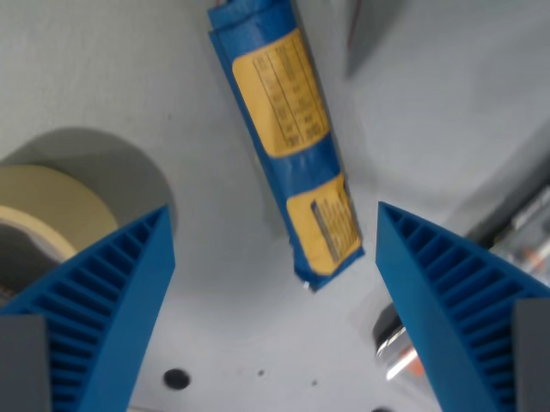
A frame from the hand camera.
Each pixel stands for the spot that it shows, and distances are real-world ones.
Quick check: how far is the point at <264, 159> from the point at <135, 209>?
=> The Euclidean distance from the point at <264, 159> to the point at <135, 209> measures 8.3 cm.
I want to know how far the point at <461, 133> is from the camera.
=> The z-distance from the camera to the point at <461, 133> is 27.0 cm.
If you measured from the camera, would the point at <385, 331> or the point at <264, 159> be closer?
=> Of the point at <385, 331> and the point at <264, 159>, the one in front from the camera's view is the point at <264, 159>.
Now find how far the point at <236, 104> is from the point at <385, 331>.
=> The distance of the point at <385, 331> from the point at <236, 104> is about 16.5 cm.
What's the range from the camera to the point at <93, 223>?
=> The distance between the lens and the point at <93, 223> is 26.7 cm.
